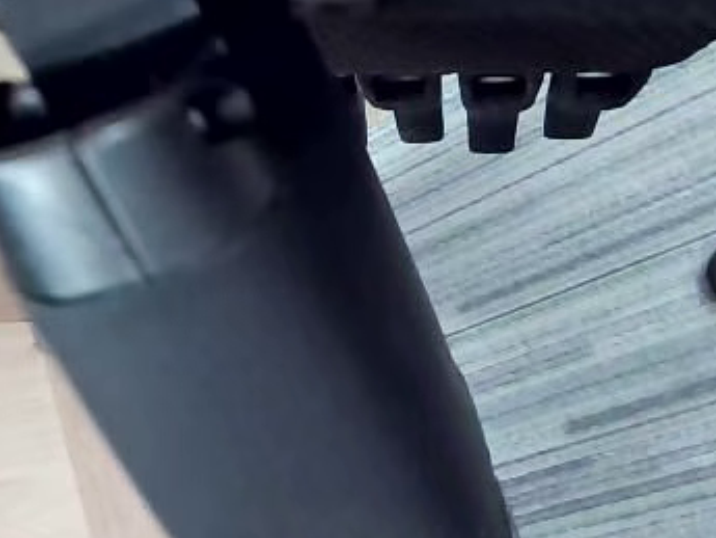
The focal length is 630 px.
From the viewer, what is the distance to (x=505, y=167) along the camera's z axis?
608 mm

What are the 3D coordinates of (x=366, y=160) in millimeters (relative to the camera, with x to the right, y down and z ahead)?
(1, -10, 57)

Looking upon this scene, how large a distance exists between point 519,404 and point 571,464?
72mm

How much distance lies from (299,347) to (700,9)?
0.045 metres

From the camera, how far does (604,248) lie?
1.843 ft

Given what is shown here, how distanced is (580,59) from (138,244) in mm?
47

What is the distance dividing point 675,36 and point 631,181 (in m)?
0.544

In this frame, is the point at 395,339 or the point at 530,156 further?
the point at 530,156

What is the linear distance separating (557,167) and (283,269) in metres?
0.579

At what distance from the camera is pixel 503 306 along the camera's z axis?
60.7cm

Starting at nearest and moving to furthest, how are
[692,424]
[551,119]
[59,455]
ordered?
[551,119]
[692,424]
[59,455]

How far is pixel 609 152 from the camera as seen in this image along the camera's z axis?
1.842 ft

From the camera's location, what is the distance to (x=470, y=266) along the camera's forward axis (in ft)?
2.045

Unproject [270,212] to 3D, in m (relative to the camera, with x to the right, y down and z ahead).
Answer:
(-0.006, -0.004, 0.047)

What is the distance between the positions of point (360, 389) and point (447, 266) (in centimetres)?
58.9

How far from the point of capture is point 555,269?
0.583 metres

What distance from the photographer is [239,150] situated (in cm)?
4.6

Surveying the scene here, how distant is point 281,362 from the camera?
2.00 inches

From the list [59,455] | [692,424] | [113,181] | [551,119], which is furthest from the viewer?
[59,455]

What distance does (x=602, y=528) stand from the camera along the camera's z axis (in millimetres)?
557

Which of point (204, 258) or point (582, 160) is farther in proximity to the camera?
point (582, 160)

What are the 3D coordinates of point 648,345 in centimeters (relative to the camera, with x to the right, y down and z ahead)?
(26.3, 6.9, 54.2)
